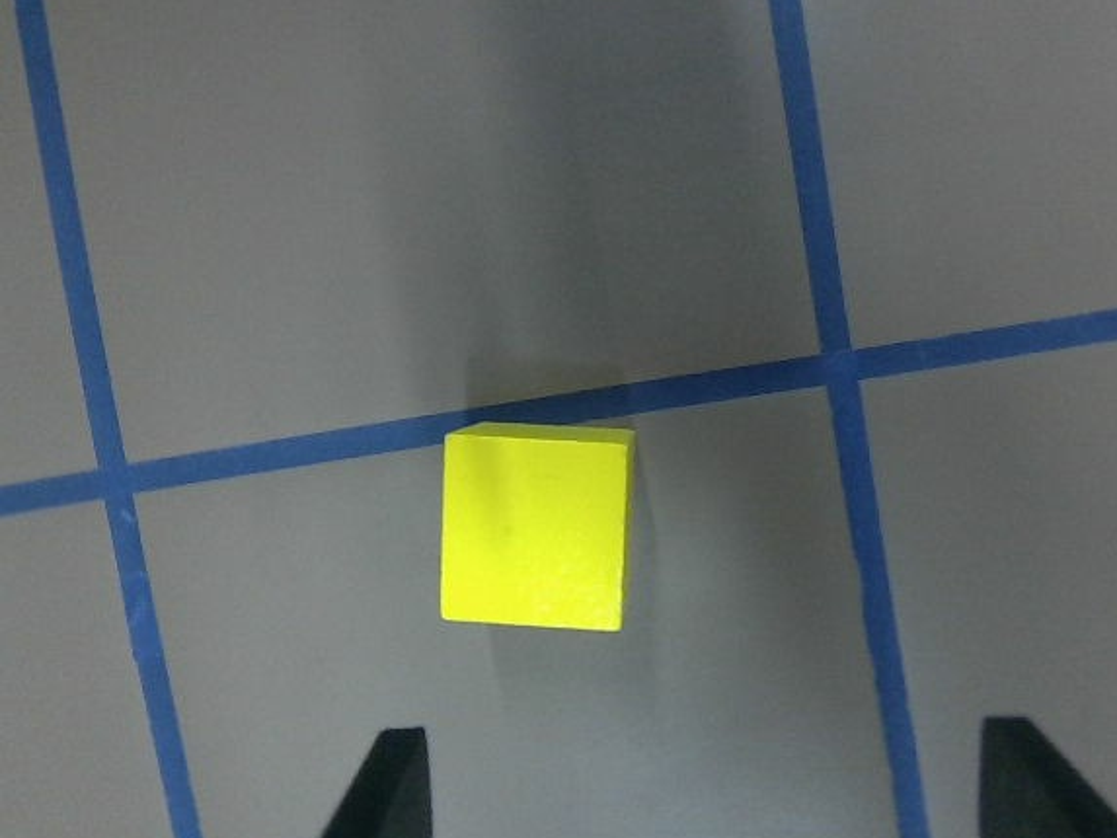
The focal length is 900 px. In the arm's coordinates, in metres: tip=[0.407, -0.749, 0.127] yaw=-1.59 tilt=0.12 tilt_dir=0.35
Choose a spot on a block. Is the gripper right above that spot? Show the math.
Block: at (535, 494)
Spot straight below the gripper: (688, 594)
Offset right in the image ≈ -0.042 m
Offset up in the image ≈ 0.037 m
Image right, in the arm's axes = (cos(yaw), sin(yaw)) = (cos(-1.59), sin(-1.59)) = (-0.019, -1.000)
Image up, in the arm's axes = (-sin(yaw), cos(yaw)) = (1.000, -0.019)
Move = offset right * image right + offset up * image up = -0.042 * (-0.019, -1.000) + 0.037 * (1.000, -0.019) = (0.038, 0.041) m
New position = tip + move = (0.407, -0.749) + (0.038, 0.041) = (0.445, -0.708) m
Length of the move = sqrt(0.038^2 + 0.041^2) = 0.056 m
Lined up (within 0.02 m)? 0.056 >= 0.02, so no
